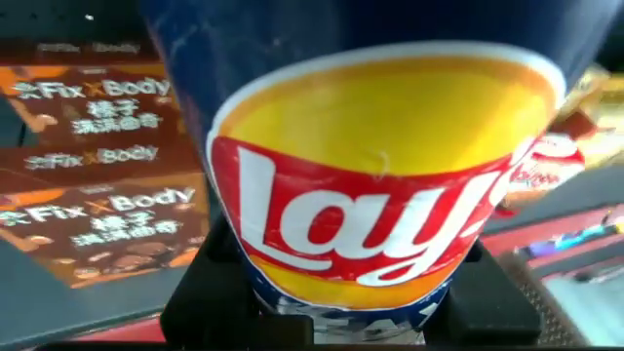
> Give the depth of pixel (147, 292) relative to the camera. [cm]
33.2 cm
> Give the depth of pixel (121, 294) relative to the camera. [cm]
32.7 cm
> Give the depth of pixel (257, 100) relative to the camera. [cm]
4.3 cm
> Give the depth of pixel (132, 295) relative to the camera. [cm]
32.8 cm
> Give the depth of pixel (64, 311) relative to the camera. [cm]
31.0 cm
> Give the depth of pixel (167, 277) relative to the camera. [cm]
34.4 cm
